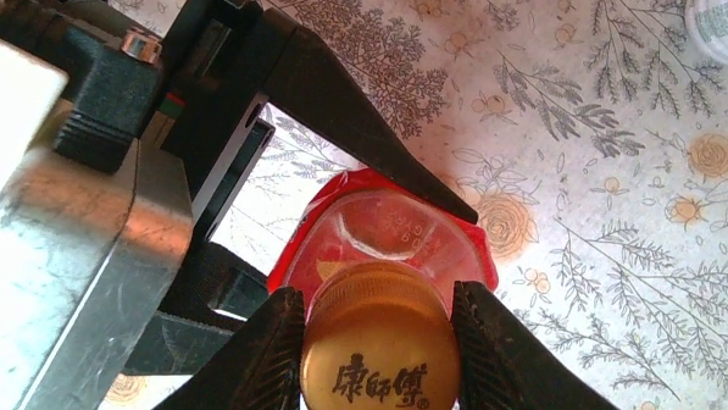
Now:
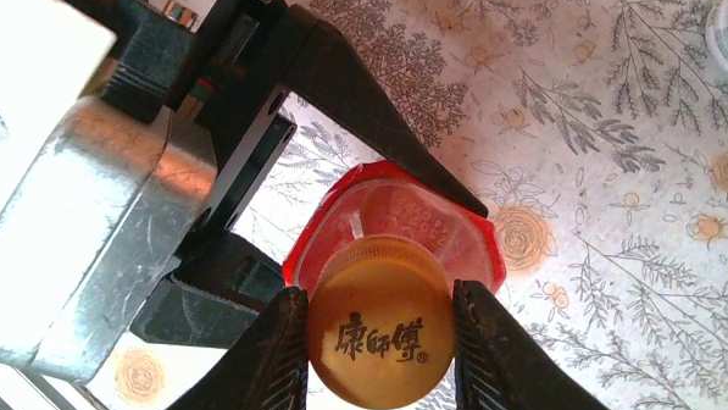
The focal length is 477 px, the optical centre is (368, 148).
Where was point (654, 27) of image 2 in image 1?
[634, 9]
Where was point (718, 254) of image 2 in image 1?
[695, 235]
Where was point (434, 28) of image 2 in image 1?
[412, 13]
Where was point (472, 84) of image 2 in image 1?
[452, 71]
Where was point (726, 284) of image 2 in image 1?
[701, 265]
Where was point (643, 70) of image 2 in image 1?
[623, 53]
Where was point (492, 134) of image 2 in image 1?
[472, 122]
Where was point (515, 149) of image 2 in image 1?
[496, 136]
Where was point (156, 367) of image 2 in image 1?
hidden
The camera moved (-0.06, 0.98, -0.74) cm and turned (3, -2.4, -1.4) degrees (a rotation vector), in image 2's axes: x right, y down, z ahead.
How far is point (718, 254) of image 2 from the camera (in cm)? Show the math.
In image 1: (695, 235)
Lens distortion: small
Corrected for the turn = (695, 235) rotated by (-3, 2.4, 1.4) degrees = (727, 273)
Disparity in y = 273 - 254 = 19 px
Pixels from centre = 273 - 148 = 125 px
Depth = (focal length * move down - pixels from centre * move ahead) / disparity = (477 * 0.98 - 125 * (-0.74)) / 19 = (467.46 - (-92.5)) / 19 = 559.96 / 19 = 29.5 cm
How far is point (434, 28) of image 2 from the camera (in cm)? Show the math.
In image 1: (412, 13)
Lens distortion: small
Corrected for the turn = (412, 13) rotated by (-3, 2.4, 1.4) degrees = (434, 40)
Disparity in y = 40 - 28 = 12 px
Pixels from centre = 40 - 148 = -108 px
Depth = (focal length * move down - pixels from centre * move ahead) / disparity = (477 * 0.98 - (-108) * (-0.74)) / 12 = (467.46 - 79.92) / 12 = 387.54 / 12 = 32.3 cm
